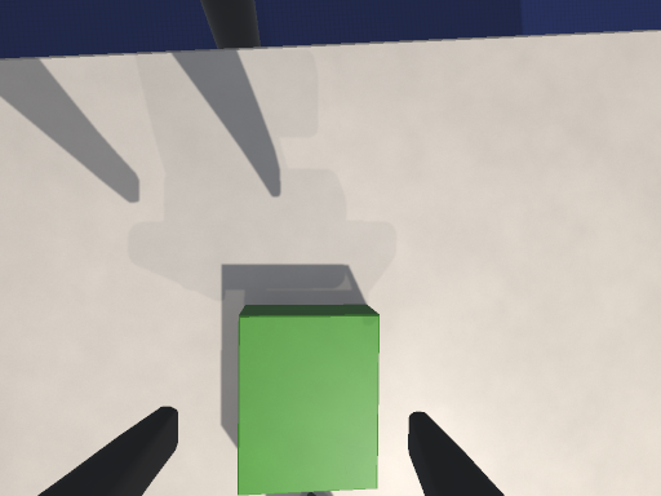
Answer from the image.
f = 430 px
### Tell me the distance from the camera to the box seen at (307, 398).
Around 8.7 inches.

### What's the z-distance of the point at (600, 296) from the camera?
It's roughly 10.8 inches from the lens.

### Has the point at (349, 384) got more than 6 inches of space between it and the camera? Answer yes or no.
yes

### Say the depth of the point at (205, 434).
That's 9.9 inches.

